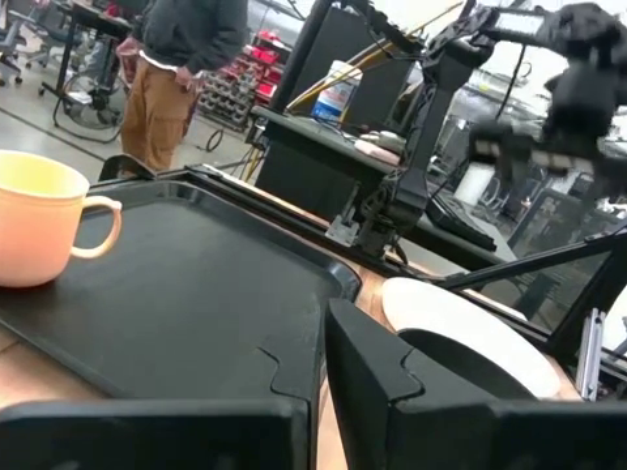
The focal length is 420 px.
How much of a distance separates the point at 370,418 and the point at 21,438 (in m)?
0.050

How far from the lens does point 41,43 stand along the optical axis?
386.5 cm

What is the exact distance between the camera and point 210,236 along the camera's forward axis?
0.595 meters

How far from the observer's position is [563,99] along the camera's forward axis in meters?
0.436

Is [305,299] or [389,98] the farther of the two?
[389,98]

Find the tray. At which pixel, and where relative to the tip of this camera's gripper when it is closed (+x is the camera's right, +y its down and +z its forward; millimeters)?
[190, 287], offset (-141, 39, 356)

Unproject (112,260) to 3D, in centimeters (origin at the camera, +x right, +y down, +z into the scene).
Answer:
(-22.0, 2.8, 44.8)

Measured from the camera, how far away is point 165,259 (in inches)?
19.47

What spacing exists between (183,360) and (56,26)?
454.9 cm

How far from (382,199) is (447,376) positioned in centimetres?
73.8

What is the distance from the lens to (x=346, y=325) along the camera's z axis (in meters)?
0.087

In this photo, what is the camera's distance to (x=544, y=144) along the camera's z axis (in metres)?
0.464

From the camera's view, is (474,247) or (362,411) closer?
(362,411)

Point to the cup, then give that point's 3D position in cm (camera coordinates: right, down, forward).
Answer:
(21, 214), at (-21.6, -1.5, 29.6)

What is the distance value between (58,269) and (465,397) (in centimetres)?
37.7

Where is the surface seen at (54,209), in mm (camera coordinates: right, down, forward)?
(-197, -19, 306)

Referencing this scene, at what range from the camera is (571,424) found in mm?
36

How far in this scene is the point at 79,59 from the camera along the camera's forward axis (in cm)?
366.4

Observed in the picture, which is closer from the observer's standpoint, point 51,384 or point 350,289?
point 51,384
